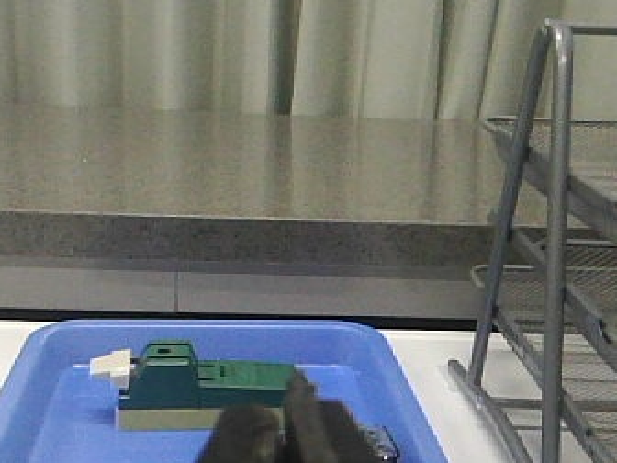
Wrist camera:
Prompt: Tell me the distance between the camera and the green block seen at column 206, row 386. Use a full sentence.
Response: The green block seen at column 206, row 386 sits 0.560 m from the camera.

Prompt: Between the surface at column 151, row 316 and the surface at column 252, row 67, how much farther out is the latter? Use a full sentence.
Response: The surface at column 252, row 67 is more remote from the camera than the surface at column 151, row 316 by 0.426 m.

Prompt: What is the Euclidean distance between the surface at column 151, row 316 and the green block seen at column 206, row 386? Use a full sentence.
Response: Measured in 3D, the distance from the surface at column 151, row 316 to the green block seen at column 206, row 386 is 0.190 m.

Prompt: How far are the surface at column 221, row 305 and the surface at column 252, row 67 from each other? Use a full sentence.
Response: Going straight from the surface at column 221, row 305 to the surface at column 252, row 67 covers 0.505 m.

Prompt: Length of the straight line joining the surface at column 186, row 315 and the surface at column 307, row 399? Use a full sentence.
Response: The distance separating the surface at column 186, row 315 and the surface at column 307, row 399 is roughly 0.631 m.

